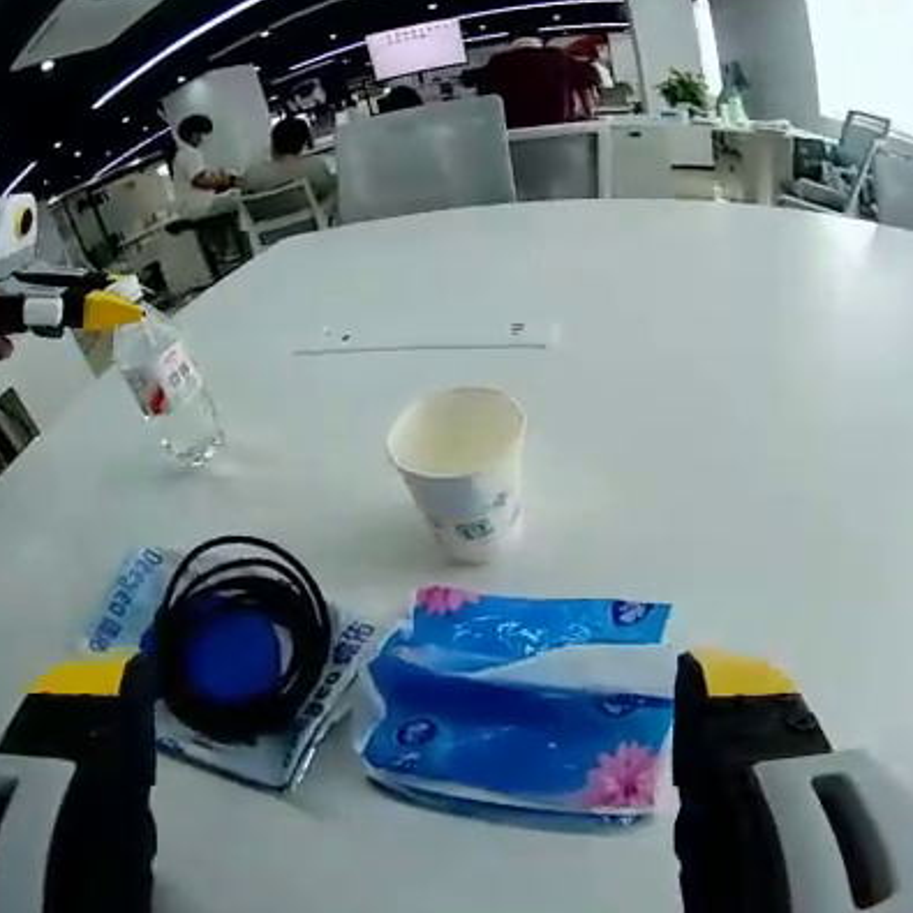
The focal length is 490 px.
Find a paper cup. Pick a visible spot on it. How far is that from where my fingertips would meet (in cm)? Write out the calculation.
Where the fingertips would meet: pixel (442, 640), depth ≈ 12.8 cm
Paper cup: pixel (456, 444), depth ≈ 27.2 cm
Forward = object depth - fingertip depth = 27.2 - 12.8 = 14.4 cm
Right of the fingertips ≈ 1.9 cm
Down from the fingertips ≈ -5.4 cm
Total distance = sqrt(forward^2 + right^2 + down^2) = sqrt(14.4^2 + 1.9^2 + (-5.4)^2) = 15.5 cm
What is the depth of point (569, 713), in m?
0.168
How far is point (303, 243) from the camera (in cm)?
105.0
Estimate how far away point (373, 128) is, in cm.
108.0
